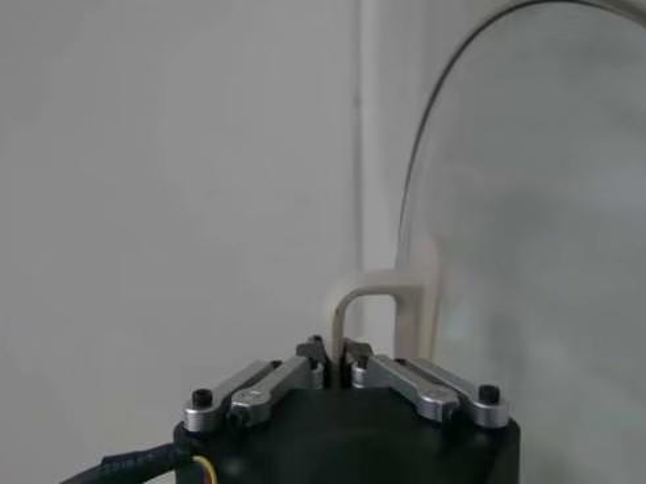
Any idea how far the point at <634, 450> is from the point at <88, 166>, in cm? 50.4 cm
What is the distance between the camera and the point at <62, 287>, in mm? 491 mm
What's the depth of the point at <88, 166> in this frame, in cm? 46.3 cm
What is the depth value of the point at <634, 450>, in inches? 6.5 in
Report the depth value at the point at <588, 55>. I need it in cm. 16.9 cm
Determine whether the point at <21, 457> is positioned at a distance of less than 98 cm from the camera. yes
